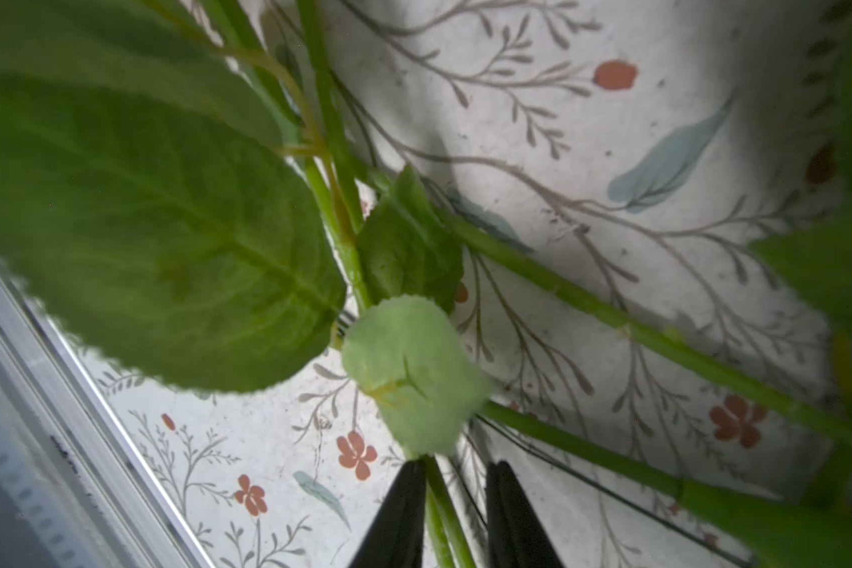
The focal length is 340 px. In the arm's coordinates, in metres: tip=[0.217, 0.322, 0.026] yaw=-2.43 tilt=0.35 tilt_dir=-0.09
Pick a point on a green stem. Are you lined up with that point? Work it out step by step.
Green stem: pixel (451, 510)
Where the gripper would land: (474, 436)
Offset right in the image ≈ -0.007 m
Offset up in the image ≈ -0.025 m
Image right, in the arm's axes = (cos(yaw), sin(yaw)) = (cos(-2.43), sin(-2.43)) = (-0.757, -0.653)
Image up, in the arm's axes = (-sin(yaw), cos(yaw)) = (0.653, -0.757)
Move = offset right * image right + offset up * image up = -0.007 * (-0.757, -0.653) + (-0.025) * (0.653, -0.757) = (-0.011, 0.023) m
Target = tip + move = (0.217, 0.322) + (-0.011, 0.023) = (0.206, 0.345) m
Length of the move = sqrt((-0.011)^2 + 0.023^2) = 0.025 m
Lined up (within 0.02 m)? 0.025 >= 0.02, so no
